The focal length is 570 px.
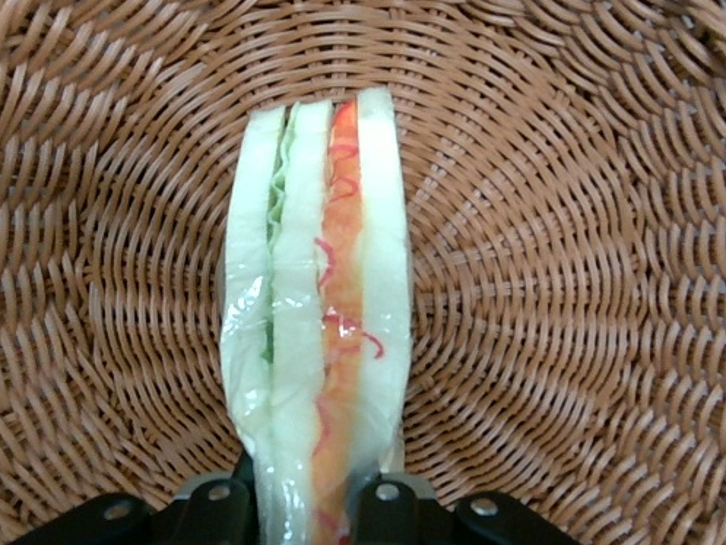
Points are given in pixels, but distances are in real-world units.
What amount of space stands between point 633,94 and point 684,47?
2.3 centimetres

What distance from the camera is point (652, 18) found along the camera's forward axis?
16.3cm

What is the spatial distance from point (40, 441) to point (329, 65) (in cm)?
17.3

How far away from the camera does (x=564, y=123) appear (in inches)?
7.93

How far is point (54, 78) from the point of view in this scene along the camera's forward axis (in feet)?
0.593

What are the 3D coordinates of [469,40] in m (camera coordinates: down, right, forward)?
(-0.082, 0.037, 0.198)

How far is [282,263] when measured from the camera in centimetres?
13.5

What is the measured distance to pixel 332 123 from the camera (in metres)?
0.159

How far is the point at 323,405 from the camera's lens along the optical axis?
0.401 feet

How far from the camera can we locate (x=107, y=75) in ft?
0.627

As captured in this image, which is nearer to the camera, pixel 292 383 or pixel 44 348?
pixel 292 383

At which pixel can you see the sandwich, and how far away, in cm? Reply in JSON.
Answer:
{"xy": [319, 348], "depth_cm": 12.7}

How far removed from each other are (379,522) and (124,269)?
154 mm

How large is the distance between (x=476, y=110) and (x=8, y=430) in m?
0.201

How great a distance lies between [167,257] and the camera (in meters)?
0.216

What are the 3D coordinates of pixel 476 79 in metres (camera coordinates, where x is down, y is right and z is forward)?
(-0.068, 0.040, 0.200)

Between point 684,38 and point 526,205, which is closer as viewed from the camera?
point 684,38

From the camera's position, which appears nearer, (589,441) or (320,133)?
(320,133)
